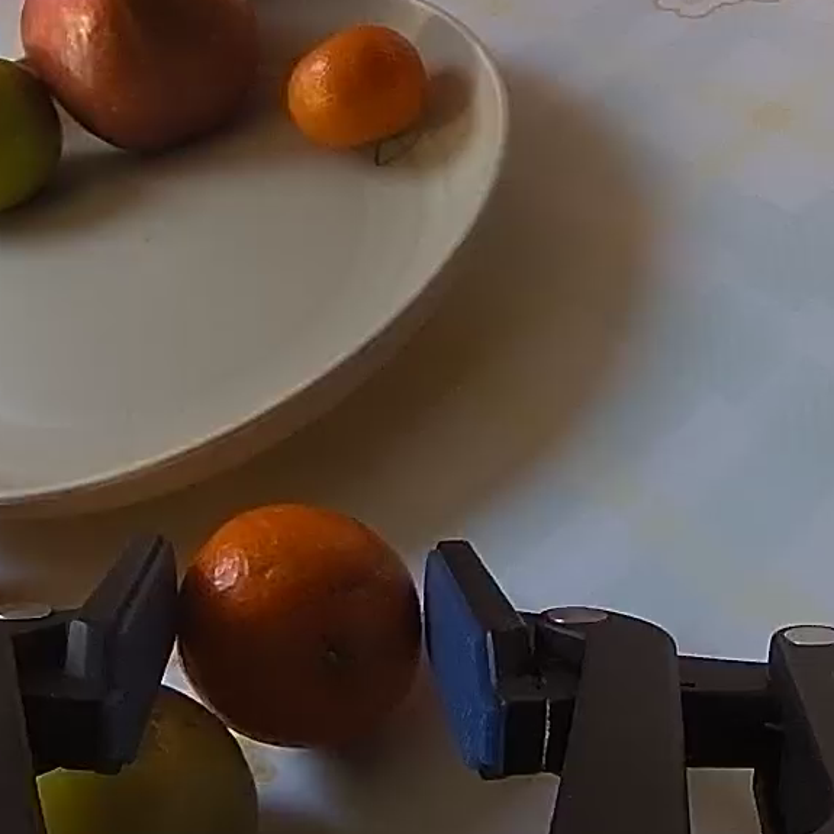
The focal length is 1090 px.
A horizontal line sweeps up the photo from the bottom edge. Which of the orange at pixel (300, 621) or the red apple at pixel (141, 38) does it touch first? The orange.
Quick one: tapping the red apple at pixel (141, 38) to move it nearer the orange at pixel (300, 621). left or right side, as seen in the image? Left.
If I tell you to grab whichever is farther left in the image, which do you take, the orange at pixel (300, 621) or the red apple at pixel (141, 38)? The red apple.
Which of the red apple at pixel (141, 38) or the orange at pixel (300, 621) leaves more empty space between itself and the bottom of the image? The red apple.
